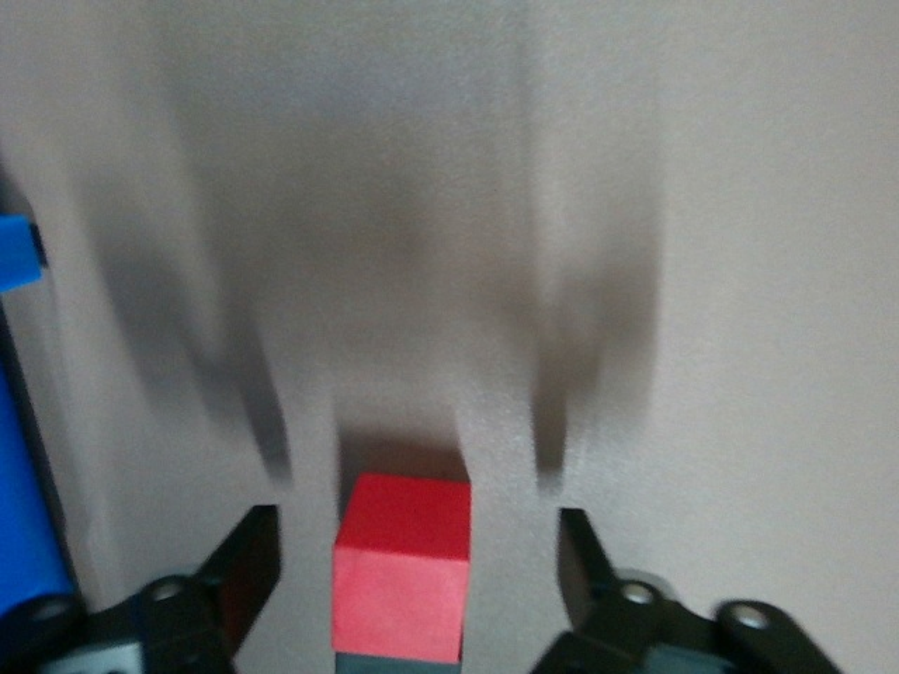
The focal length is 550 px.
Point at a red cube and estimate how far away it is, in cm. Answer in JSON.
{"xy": [403, 539], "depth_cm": 13.8}
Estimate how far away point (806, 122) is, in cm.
12.6
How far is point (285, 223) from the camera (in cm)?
14.4
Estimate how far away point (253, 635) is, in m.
0.194
